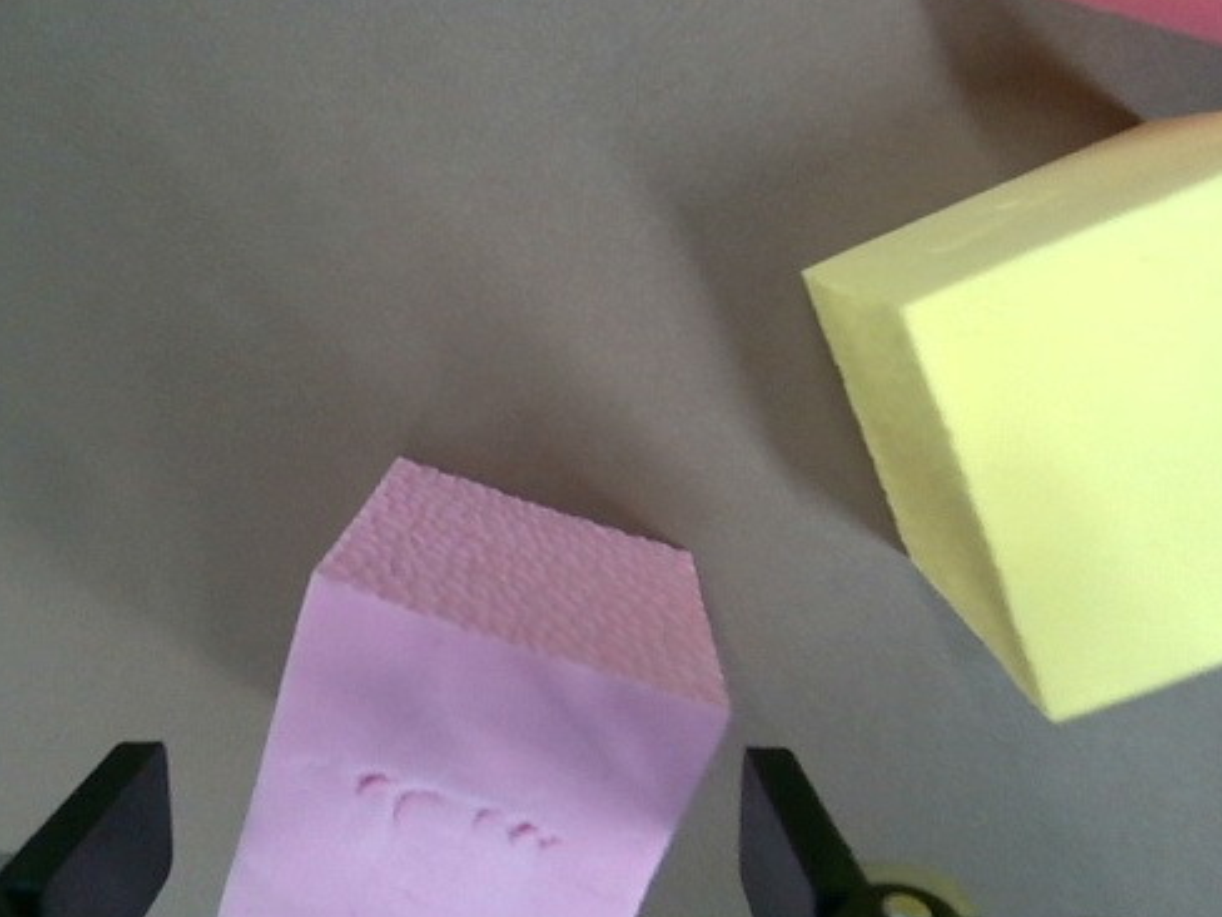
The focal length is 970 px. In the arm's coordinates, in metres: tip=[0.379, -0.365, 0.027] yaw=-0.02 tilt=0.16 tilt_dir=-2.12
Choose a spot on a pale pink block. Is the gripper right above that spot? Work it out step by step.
Pale pink block: pixel (494, 735)
Going straight down, the gripper lands at: (455, 801)
Gap right in the image ≈ 0.009 m
Gap up in the image ≈ 0.026 m
Image right, in the arm's axes = (cos(yaw), sin(yaw)) = (cos(-0.02), sin(-0.02)) = (1.000, -0.020)
Image up, in the arm's axes = (-sin(yaw), cos(yaw)) = (0.020, 1.000)
Move = gap right × image right + gap up × image up = 0.009 × (1.000, -0.020) + 0.026 × (0.020, 1.000) = (0.010, 0.026) m
Target = tip + move = (0.379, -0.365) + (0.010, 0.026) = (0.389, -0.339) m
Distance to move = √(0.010² + 0.026²) = 0.028 m
Lined up (within 0.02 m)? 0.028 ≥ 0.02, so no
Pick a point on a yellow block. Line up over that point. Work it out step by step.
Yellow block: pixel (1073, 349)
Going straight down, the gripper lands at: (455, 801)
Gap right in the image ≈ 0.079 m
Gap up in the image ≈ 0.080 m
Image right, in the arm's axes = (cos(yaw), sin(yaw)) = (cos(-0.02), sin(-0.02)) = (1.000, -0.020)
Image up, in the arm's axes = (-sin(yaw), cos(yaw)) = (0.020, 1.000)
Move = gap right × image right + gap up × image up = 0.079 × (1.000, -0.020) + 0.080 × (0.020, 1.000) = (0.081, 0.078) m
Target = tip + move = (0.379, -0.365) + (0.081, 0.078) = (0.460, -0.287) m
Distance to move = √(0.081² + 0.078²) = 0.112 m
Already lined up (within 0.02 m)? 0.112 ≥ 0.02, so no
